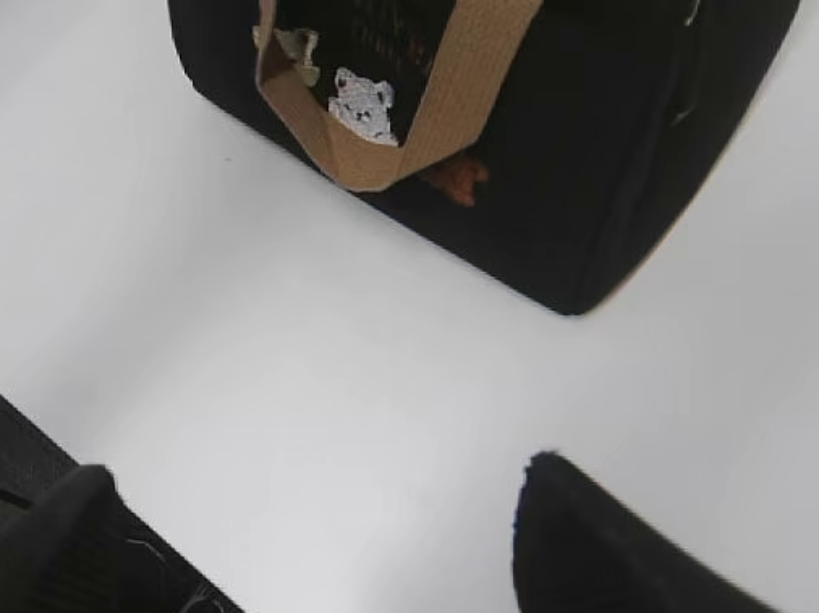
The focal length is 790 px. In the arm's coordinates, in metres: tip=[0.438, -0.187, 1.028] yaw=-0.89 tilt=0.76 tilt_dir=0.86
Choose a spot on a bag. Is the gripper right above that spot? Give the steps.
Bag: pixel (457, 47)
Going straight down, the gripper lands at: (403, 586)
Offset right in the image ≈ 0.035 m
Offset up in the image ≈ 0.186 m
Image right, in the arm's axes = (cos(yaw), sin(yaw)) = (cos(-0.89), sin(-0.89)) = (0.629, -0.777)
Image up, in the arm's axes = (-sin(yaw), cos(yaw)) = (0.777, 0.629)
Move = offset right × image right + offset up × image up = 0.035 × (0.629, -0.777) + 0.186 × (0.777, 0.629) = (0.167, 0.090) m
Target = tip + move = (0.438, -0.187) + (0.167, 0.090) = (0.605, -0.097) m
Length of the move = √(0.167² + 0.090²) = 0.190 m
Lined up (within 0.02 m)? 0.190 ≥ 0.02, so no
